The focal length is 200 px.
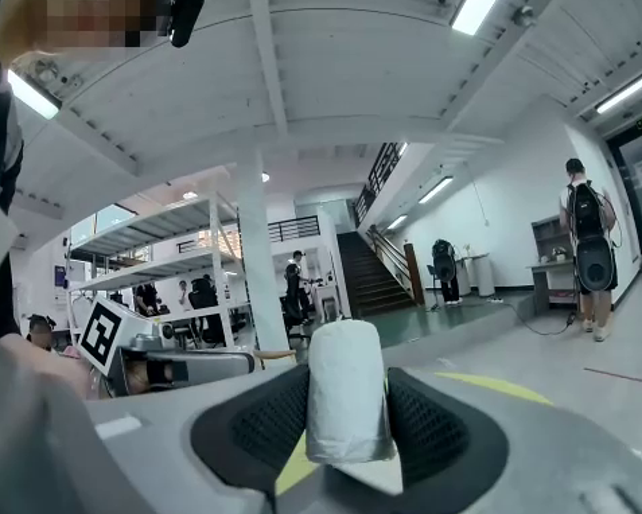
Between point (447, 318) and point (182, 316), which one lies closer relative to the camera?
point (182, 316)

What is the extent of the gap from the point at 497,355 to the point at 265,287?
239.0 cm

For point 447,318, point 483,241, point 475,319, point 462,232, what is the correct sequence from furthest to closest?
point 462,232
point 483,241
point 447,318
point 475,319

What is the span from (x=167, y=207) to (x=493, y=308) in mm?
3773

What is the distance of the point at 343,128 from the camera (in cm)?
216.7

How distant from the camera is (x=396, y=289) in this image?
4.137 metres

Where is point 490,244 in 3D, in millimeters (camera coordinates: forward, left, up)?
(2952, -3057, 277)

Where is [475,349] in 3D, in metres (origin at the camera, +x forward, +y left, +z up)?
(1.731, -1.690, -1.022)

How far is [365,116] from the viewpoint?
7.160ft

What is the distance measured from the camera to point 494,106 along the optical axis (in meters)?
1.820

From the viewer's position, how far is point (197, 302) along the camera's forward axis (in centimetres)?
252.5

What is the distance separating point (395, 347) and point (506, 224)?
2.816 m

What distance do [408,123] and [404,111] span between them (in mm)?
165

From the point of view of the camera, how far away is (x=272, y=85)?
1479 mm

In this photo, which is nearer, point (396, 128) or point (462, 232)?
point (396, 128)

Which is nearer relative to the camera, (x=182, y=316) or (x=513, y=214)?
(x=182, y=316)

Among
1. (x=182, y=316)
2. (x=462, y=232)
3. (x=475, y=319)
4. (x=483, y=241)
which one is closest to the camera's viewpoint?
(x=182, y=316)

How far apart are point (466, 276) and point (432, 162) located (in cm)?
235.9

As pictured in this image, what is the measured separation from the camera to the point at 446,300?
3139 millimetres

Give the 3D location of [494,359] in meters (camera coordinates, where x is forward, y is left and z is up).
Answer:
(1.381, -1.631, -0.983)

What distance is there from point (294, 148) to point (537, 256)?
3684mm

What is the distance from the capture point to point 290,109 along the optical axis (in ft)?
6.482

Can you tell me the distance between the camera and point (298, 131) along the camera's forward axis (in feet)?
7.046
